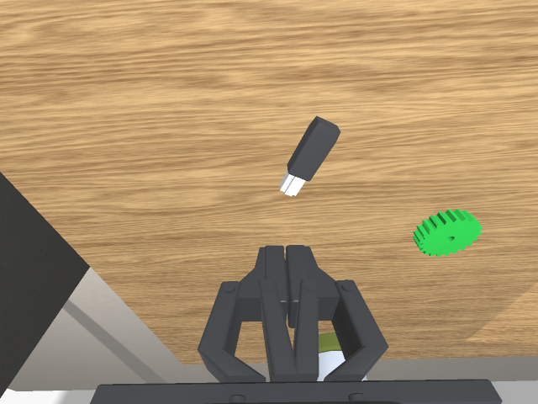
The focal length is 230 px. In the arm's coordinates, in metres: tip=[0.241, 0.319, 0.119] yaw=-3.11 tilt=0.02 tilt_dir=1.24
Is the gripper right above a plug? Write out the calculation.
Plug: pixel (309, 154)
Going straight down, the gripper lands at: (279, 187)
Offset right in the image ≈ 0.016 m
Offset up in the image ≈ 0.033 m
Image right, in the arm's axes = (cos(yaw), sin(yaw)) = (cos(-3.11), sin(-3.11)) = (-1.000, -0.032)
Image up, in the arm's axes = (-sin(yaw), cos(yaw)) = (0.032, -1.000)
Move = offset right × image right + offset up × image up = 0.016 × (-1.000, -0.032) + 0.033 × (0.032, -1.000) = (-0.015, -0.034) m
New position = tip + move = (0.241, 0.319) + (-0.015, -0.034) = (0.226, 0.285) m
Length of the move = √((-0.015)² + (-0.034)²) = 0.037 m
Lined up (within 0.02 m)? 0.037 ≥ 0.02, so no
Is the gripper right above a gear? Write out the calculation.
Gear: pixel (446, 232)
Going straight down, the gripper lands at: (279, 187)
Offset right in the image ≈ 0.126 m
Offset up in the image ≈ -0.035 m
Image right, in the arm's axes = (cos(yaw), sin(yaw)) = (cos(-3.11), sin(-3.11)) = (-1.000, -0.032)
Image up, in the arm's axes = (-sin(yaw), cos(yaw)) = (0.032, -1.000)
Move = offset right × image right + offset up × image up = 0.126 × (-1.000, -0.032) + (-0.035) × (0.032, -1.000) = (-0.127, 0.031) m
New position = tip + move = (0.241, 0.319) + (-0.127, 0.031) = (0.114, 0.350) m
Length of the move = √((-0.127)² + 0.031²) = 0.131 m
Lined up (within 0.02 m)? 0.131 ≥ 0.02, so no
